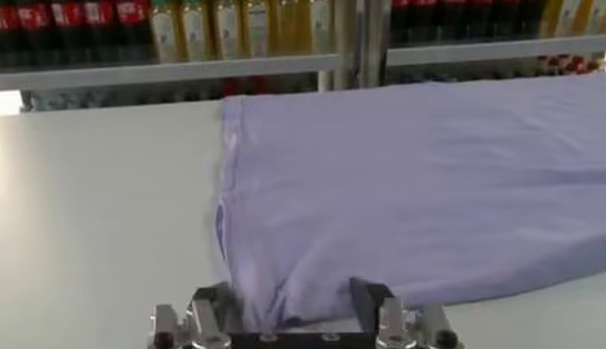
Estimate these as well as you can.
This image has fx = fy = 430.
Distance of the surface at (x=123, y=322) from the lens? Approximately 21.5 centimeters.
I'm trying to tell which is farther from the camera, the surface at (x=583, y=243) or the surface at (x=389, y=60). The more distant is the surface at (x=389, y=60).
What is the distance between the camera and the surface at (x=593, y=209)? About 31.3 centimeters from the camera.
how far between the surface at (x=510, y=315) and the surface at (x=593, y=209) Roughly 13.7 centimeters in a straight line.
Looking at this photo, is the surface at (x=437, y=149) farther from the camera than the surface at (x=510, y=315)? yes
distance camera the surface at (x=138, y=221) It's 29.5 centimeters away.
